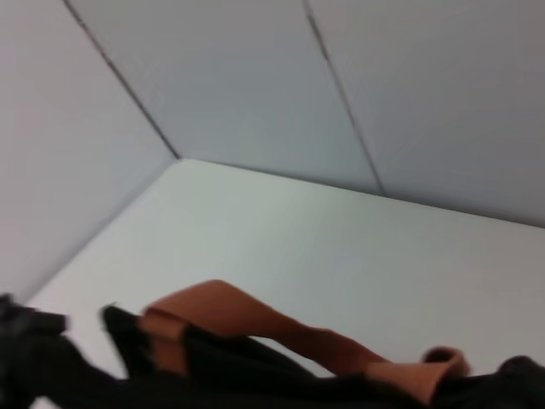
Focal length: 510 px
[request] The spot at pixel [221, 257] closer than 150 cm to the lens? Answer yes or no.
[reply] yes
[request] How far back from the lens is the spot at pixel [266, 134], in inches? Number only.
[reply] 25.0
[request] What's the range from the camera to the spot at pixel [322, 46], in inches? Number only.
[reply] 18.4
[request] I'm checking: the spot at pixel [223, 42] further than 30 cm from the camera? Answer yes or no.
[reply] yes
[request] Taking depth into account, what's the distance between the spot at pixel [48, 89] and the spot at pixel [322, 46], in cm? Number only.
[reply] 41.1
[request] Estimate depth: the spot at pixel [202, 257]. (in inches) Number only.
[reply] 25.9
